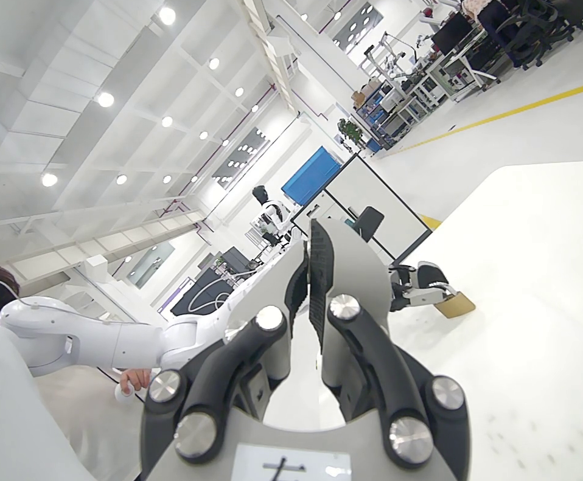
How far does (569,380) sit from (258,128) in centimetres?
599.2

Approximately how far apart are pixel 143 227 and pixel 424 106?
570.6 centimetres

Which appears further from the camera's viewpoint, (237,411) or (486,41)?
(486,41)

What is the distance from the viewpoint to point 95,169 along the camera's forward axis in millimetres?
3960

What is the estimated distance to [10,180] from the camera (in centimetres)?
298.9

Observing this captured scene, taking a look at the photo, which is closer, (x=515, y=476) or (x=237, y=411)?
(x=237, y=411)

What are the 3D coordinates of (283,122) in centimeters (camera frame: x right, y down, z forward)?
(-13.4, -233.5, 565.5)

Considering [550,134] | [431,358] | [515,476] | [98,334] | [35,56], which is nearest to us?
[515,476]

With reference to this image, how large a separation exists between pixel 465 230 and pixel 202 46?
456.9 centimetres

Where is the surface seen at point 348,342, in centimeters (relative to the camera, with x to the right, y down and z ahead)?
(1.6, 2.8, 8.0)

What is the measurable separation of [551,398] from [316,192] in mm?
2093

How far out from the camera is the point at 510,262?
1.230 feet

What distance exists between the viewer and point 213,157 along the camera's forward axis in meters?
5.72

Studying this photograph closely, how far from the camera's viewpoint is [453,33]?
3.58m

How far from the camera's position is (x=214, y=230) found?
5595 millimetres

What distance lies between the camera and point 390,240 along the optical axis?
232.7cm

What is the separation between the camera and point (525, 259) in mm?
357
